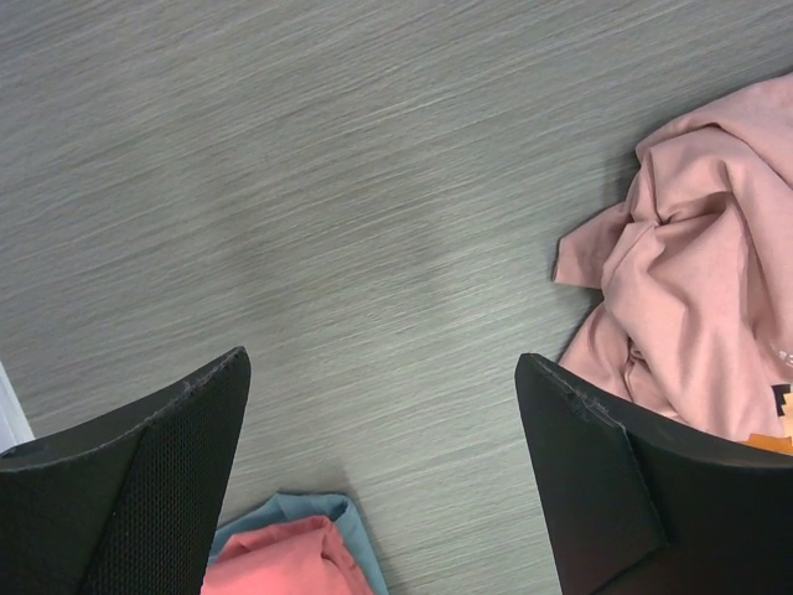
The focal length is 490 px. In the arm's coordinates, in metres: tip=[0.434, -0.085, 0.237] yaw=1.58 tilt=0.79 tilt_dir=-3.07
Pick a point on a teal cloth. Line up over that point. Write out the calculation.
Teal cloth: at (285, 507)
Spot straight below the gripper: (406, 299)
Gap right in the picture ≈ -0.095 m
Gap up in the picture ≈ -0.165 m
Picture right, in the arm's axes = (cos(yaw), sin(yaw)) = (cos(1.58), sin(1.58)) = (-0.009, 1.000)
Picture up, in the arm's axes = (-sin(yaw), cos(yaw)) = (-1.000, -0.009)
Move = gap right × picture right + gap up × picture up = -0.095 × (-0.009, 1.000) + (-0.165) × (-1.000, -0.009) = (0.166, -0.094) m
Goal = tip + move = (0.434, -0.085) + (0.166, -0.094) = (0.600, -0.179) m
Distance to move = √(0.166² + (-0.094)²) = 0.191 m
Already lined up (within 0.02 m)? 0.191 ≥ 0.02, so no
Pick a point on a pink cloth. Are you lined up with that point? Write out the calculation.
Pink cloth: at (687, 337)
Spot straight below the gripper: (406, 299)
Gap right in the picture ≈ 0.185 m
Gap up in the picture ≈ -0.020 m
Picture right, in the arm's axes = (cos(yaw), sin(yaw)) = (cos(1.58), sin(1.58)) = (-0.009, 1.000)
Picture up, in the arm's axes = (-sin(yaw), cos(yaw)) = (-1.000, -0.009)
Move = gap right × picture right + gap up × picture up = 0.185 × (-0.009, 1.000) + (-0.020) × (-1.000, -0.009) = (0.018, 0.185) m
Goal = tip + move = (0.434, -0.085) + (0.018, 0.185) = (0.452, 0.100) m
Distance to move = √(0.018² + 0.185²) = 0.186 m
Lined up (within 0.02 m)? 0.186 ≥ 0.02, so no
